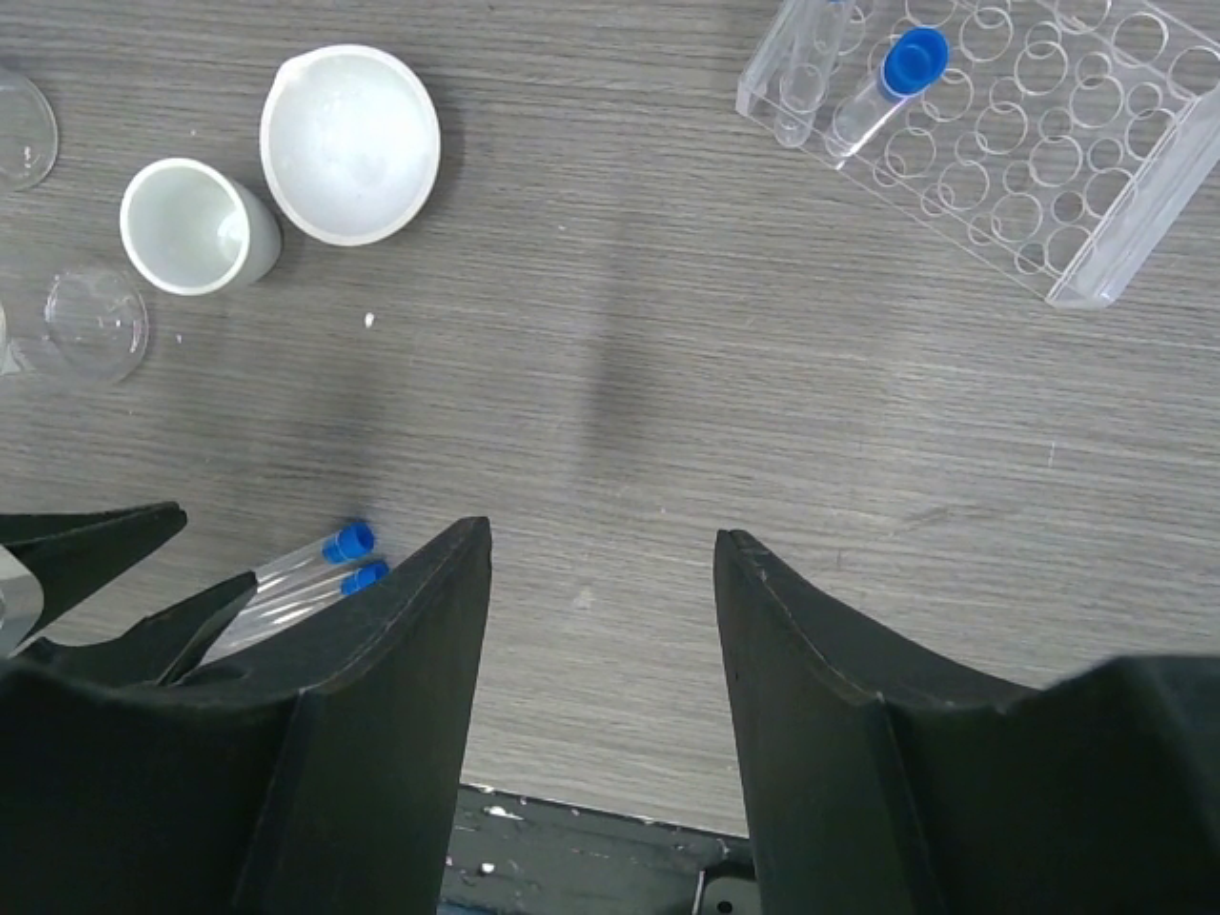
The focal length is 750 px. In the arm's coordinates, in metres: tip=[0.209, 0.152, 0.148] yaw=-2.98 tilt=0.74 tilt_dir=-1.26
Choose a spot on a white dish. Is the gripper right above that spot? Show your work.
White dish: at (349, 142)
Where the gripper would land: (654, 452)
Error right in the image ≈ -0.108 m
Error up in the image ≈ 0.111 m
Image right, in the arm's axes = (cos(yaw), sin(yaw)) = (cos(-2.98), sin(-2.98)) = (-0.987, -0.161)
Image up, in the arm's axes = (-sin(yaw), cos(yaw)) = (0.161, -0.987)
Move = error right · image right + error up · image up = -0.108 · (-0.987, -0.161) + 0.111 · (0.161, -0.987) = (0.124, -0.092) m
Goal = tip + move = (0.209, 0.152) + (0.124, -0.092) = (0.333, 0.060) m
Length of the move = √(0.124² + (-0.092)²) = 0.154 m
Lined up (within 0.02 m)? 0.154 ≥ 0.02, so no
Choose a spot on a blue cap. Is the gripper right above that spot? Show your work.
Blue cap: at (917, 61)
Where the gripper would land: (654, 452)
Error right in the image ≈ 0.068 m
Error up in the image ≈ 0.106 m
Image right, in the arm's axes = (cos(yaw), sin(yaw)) = (cos(-2.98), sin(-2.98)) = (-0.987, -0.161)
Image up, in the arm's axes = (-sin(yaw), cos(yaw)) = (0.161, -0.987)
Move = error right · image right + error up · image up = 0.068 · (-0.987, -0.161) + 0.106 · (0.161, -0.987) = (-0.050, -0.116) m
Goal = tip + move = (0.209, 0.152) + (-0.050, -0.116) = (0.159, 0.036) m
Length of the move = √((-0.050)² + (-0.116)²) = 0.126 m
Lined up (within 0.02 m)? 0.126 ≥ 0.02, so no
